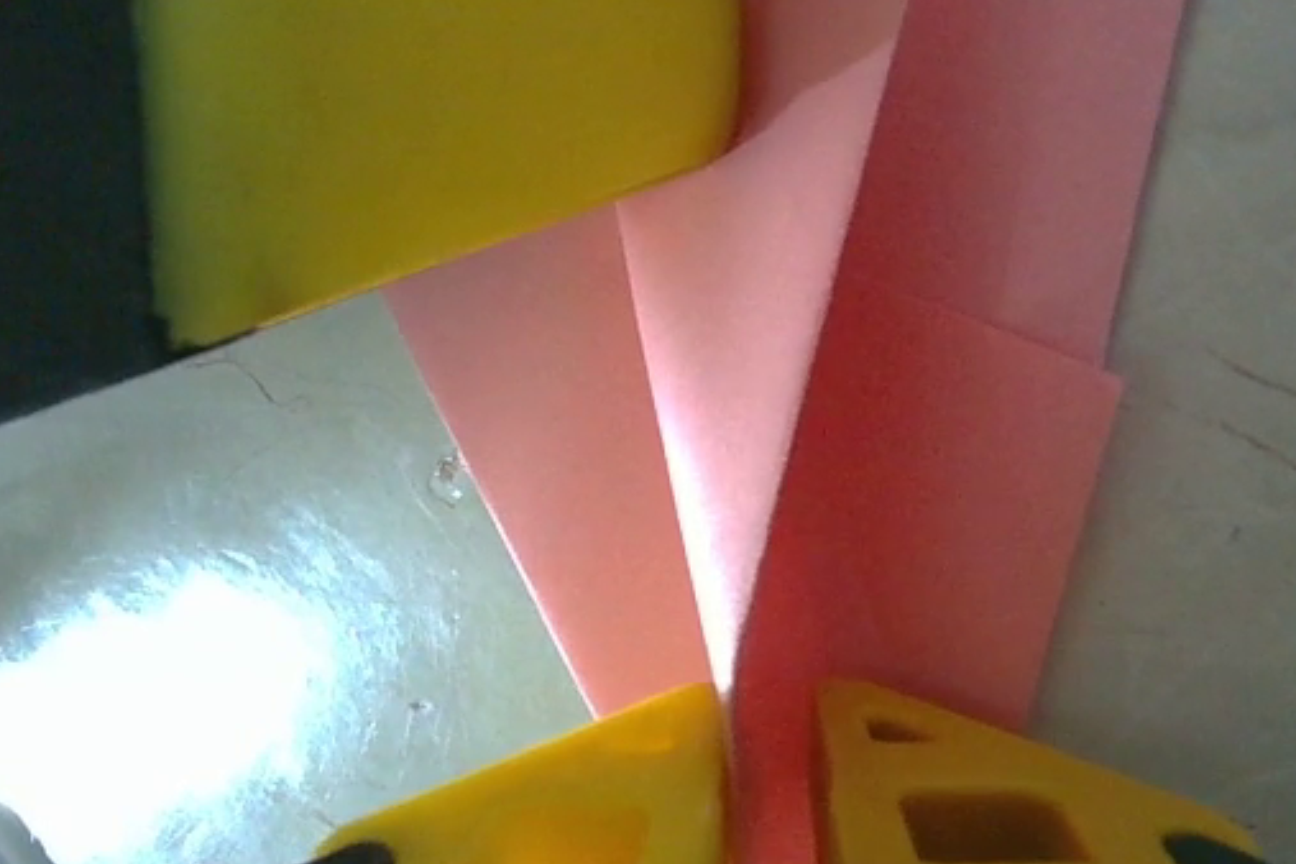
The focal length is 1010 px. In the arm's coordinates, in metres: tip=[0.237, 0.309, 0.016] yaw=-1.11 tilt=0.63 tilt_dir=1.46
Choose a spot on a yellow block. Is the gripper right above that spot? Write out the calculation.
Yellow block: at (435, 24)
Spot straight below the gripper: (771, 737)
Gap right in the image: about 0.007 m (as if seen from straight overhead; perspective puts the point's pixel left of the landing spot)
Gap up in the image: about 0.057 m
Image right, in the arm's axes = (cos(yaw), sin(yaw)) = (cos(-1.11), sin(-1.11)) = (0.445, -0.896)
Image up, in the arm's axes = (-sin(yaw), cos(yaw)) = (0.896, 0.445)
Move = gap right * image right + gap up * image up = 0.007 * (0.445, -0.896) + 0.057 * (0.896, 0.445) = (0.054, 0.019) m
New position = tip + move = (0.237, 0.309) + (0.054, 0.019) = (0.291, 0.328) m
Length of the move = sqrt(0.054^2 + 0.019^2) = 0.057 m
Lined up (within 0.02 m)? 0.057 >= 0.02, so no
